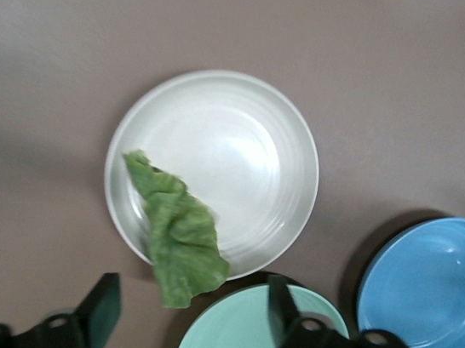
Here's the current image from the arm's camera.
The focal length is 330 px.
How far to the side of the end effector does the pale mint-green plate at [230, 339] lie in meters? right by 0.027 m
Up or down in the image to point at the pale mint-green plate? down
What is the depth gap between the gripper fingertips and the pale mint-green plate, along the approach direction only in meters? 0.187 m
Find: distance between gripper tips and the leaf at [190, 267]. In meters, please. 0.142 m
